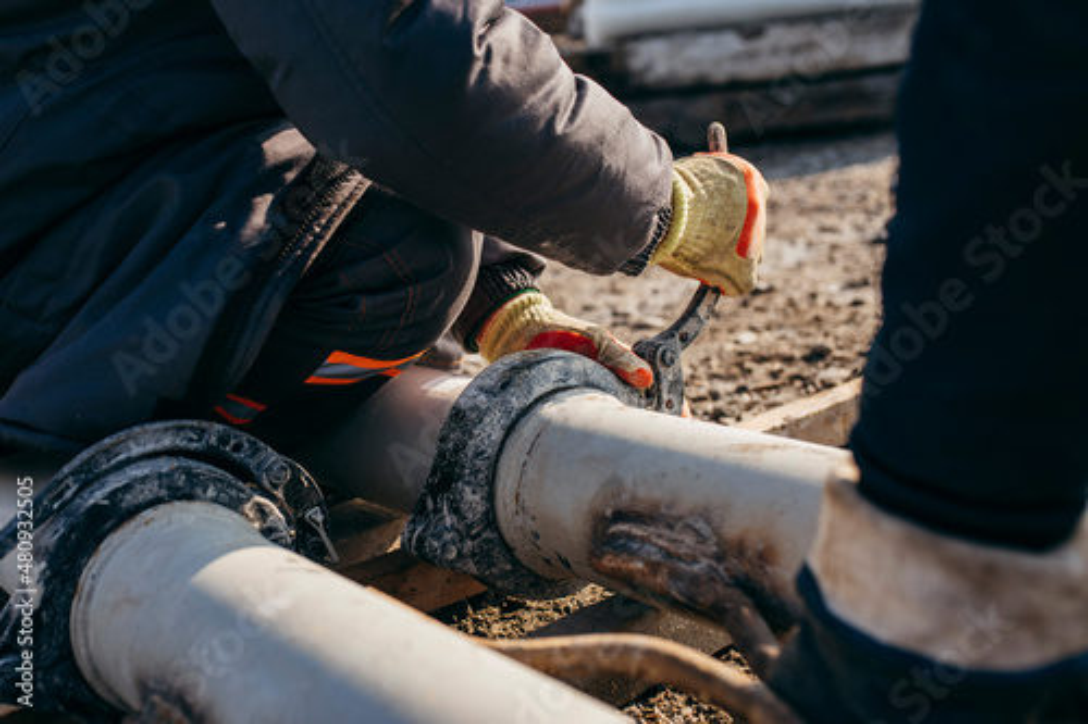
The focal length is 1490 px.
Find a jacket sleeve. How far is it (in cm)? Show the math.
Location: (495, 285)
Opposite edges: (458, 340), (521, 251)
Size in pixels = sqrt((521 - 458)^2 + (340 - 251)^2) = 109 px
Actual size ≈ 11.7 cm
Depth = focal length * actual size / size in pixels = 1490 * 11.7 / 109 = 159.9 cm
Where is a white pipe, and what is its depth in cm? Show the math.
Location: (658, 483)
Opposite edges: (497, 475), (819, 496)
Size in pixels = sqrt((819 - 497)^2 + (496 - 475)^2) = 323 px
Actual size ≈ 26.6 cm
Depth = focal length * actual size / size in pixels = 1490 * 26.6 / 323 = 122.7 cm
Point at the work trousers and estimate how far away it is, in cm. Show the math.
Location: (355, 320)
Opposite edges: (251, 431), (447, 222)
Size in pixels = sqrt((447 - 251)^2 + (431 - 222)^2) = 287 px
Actual size ≈ 25.9 cm
Depth = focal length * actual size / size in pixels = 1490 * 25.9 / 287 = 134.5 cm
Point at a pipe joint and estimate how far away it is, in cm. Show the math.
Location: (475, 464)
Opposite edges: (453, 568), (542, 351)
Size in pixels = sqrt((542 - 453)^2 + (568 - 351)^2) = 235 px
Actual size ≈ 20.8 cm
Depth = focal length * actual size / size in pixels = 1490 * 20.8 / 235 = 131.9 cm
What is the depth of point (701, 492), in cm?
118.0
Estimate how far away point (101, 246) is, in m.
1.267
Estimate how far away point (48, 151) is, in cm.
125.5
